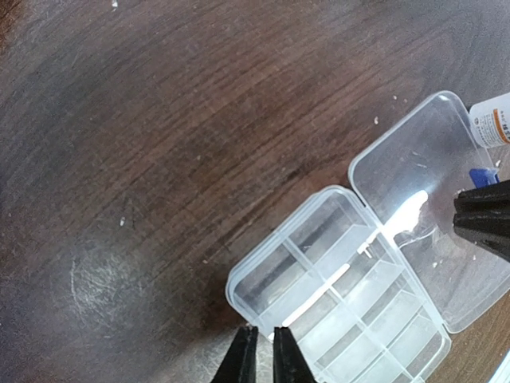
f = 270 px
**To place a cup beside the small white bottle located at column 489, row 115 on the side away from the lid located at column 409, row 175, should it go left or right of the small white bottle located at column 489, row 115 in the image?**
right

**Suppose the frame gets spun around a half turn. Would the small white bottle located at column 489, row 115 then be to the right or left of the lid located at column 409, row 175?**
left

